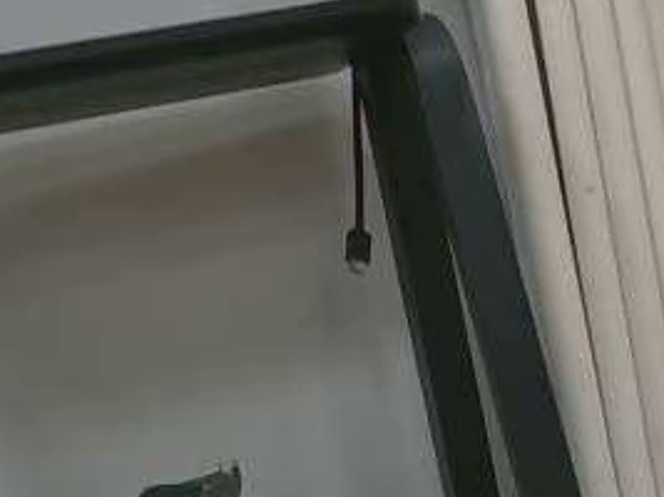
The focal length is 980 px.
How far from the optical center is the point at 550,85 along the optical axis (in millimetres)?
804

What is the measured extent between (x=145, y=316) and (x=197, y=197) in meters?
0.118

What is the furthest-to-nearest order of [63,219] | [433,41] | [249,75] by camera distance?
[63,219] → [249,75] → [433,41]

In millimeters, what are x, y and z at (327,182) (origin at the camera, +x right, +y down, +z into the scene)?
(-3, -61, 919)

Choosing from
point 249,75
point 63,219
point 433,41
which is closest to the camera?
point 433,41

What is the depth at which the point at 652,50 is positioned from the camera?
81.3 cm

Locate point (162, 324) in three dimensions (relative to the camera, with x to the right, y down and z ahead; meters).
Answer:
(-0.151, 0.070, 0.901)

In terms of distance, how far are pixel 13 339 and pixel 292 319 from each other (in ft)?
0.804

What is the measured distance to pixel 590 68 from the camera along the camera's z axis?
80.3 cm

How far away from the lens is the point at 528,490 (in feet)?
2.154

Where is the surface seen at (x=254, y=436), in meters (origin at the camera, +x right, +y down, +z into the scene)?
(-0.071, 0.177, 0.923)

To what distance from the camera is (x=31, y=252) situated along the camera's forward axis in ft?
2.877

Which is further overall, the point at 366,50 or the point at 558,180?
the point at 558,180

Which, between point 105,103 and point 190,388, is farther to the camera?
point 190,388

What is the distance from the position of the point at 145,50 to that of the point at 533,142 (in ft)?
1.152

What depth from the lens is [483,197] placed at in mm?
676

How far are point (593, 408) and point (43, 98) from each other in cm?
50.2

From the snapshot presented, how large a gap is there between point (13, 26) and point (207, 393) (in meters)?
0.365

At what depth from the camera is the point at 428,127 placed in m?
0.680

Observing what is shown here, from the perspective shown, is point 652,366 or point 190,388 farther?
point 190,388

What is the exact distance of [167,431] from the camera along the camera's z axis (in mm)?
908

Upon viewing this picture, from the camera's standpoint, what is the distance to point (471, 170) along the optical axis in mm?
678

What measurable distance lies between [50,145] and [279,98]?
205 millimetres
